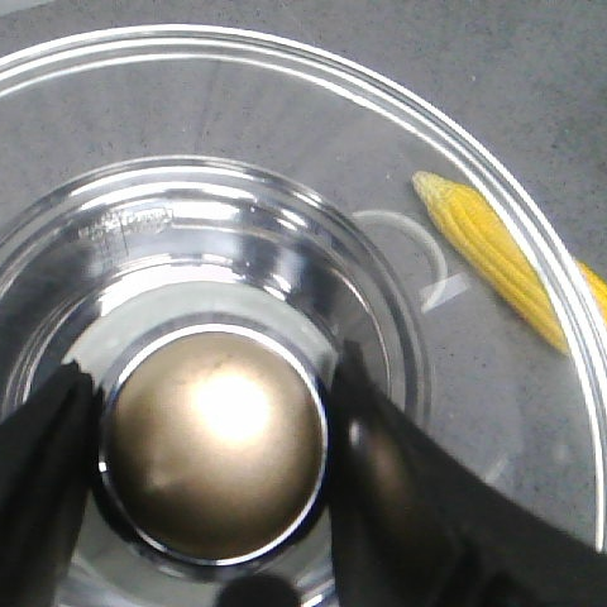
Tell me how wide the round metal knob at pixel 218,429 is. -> 0.037 m
